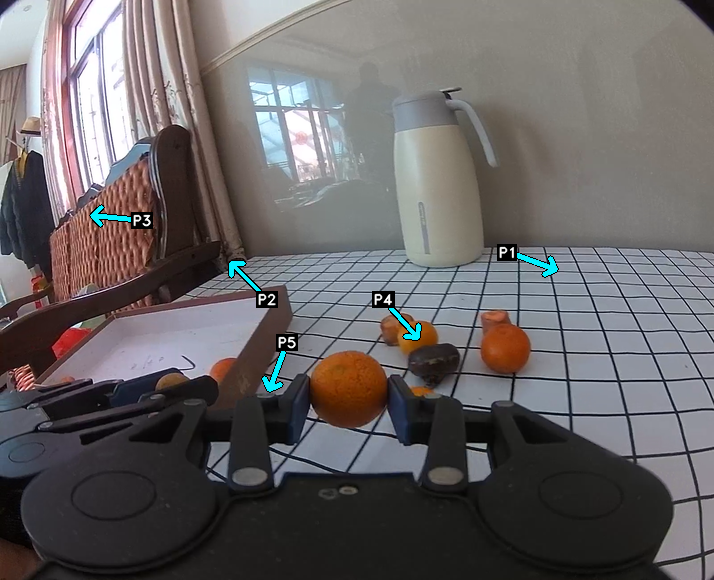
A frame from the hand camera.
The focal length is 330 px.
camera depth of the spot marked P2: 85 cm
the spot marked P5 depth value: 30 cm
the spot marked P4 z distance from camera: 29 cm
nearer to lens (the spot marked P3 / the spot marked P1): The spot marked P1
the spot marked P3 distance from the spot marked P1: 139 cm
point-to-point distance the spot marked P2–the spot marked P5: 63 cm
